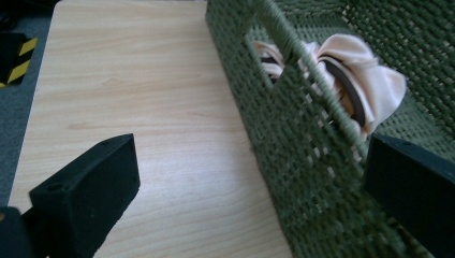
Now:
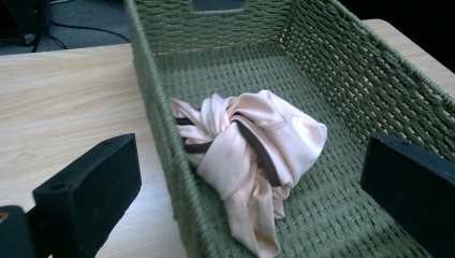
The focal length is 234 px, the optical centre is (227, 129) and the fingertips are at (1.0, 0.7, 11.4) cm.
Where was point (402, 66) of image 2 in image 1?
out of view
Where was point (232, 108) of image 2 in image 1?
[320, 48]
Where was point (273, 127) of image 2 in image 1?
[365, 65]
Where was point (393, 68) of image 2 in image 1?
out of view
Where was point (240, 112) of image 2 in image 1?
[329, 53]
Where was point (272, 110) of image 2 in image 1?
[363, 50]
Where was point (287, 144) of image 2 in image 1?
[375, 84]
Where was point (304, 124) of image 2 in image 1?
[387, 73]
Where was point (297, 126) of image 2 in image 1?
[382, 73]
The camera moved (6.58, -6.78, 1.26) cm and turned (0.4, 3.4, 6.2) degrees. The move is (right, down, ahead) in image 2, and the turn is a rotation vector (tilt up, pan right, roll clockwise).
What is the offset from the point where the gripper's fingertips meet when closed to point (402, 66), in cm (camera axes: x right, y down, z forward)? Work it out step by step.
Same point in image 1: out of view, so can't triangulate
Depth ≈ 24.4 cm
Right of the camera ≈ 18.5 cm
Down from the camera ≈ -6.7 cm
From the fingertips = (right, down, depth) - fingertips = (18.5, -6.7, 24.4) - (1.0, 0.7, 11.4) = (17.5, -7.4, 13.0) cm
Would the fingertips close on that exact spot? no
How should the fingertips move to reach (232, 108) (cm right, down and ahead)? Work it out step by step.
Same point in image 1: (320, 48)
Lens distortion: small
Without the rotation = (320, 48) rotated by (-0.4, -3.4, -6.2) degrees = (295, 43)
Shift in y = 43 - 108 = -65 px
Pixels from centre = 43 - 129 = -86 px
Depth = (focal length × move down - pixels from centre × move ahead) / shift = (234 × (-6.78) - (-86) × 1.26) / (-65) = (-1586.52 - (-108.36)) / (-65) = -1478.16 / (-65) = 22.7 cm
Right of the camera = (x - centre x) × depth / focal length = (232 - 227) × 22.7 / 234 = 0.5 cm
Down from the camera = (y - centre y) × depth / focal length = (108 - 129) × 22.7 / 234 = -2.0 cm
From the fingertips = (right, down, depth) - fingertips = (0.5, -2.0, 22.7) - (1.0, 0.7, 11.4) = (-0.5, -2.7, 11.3) cm
Would the fingertips close on that exact spot? no
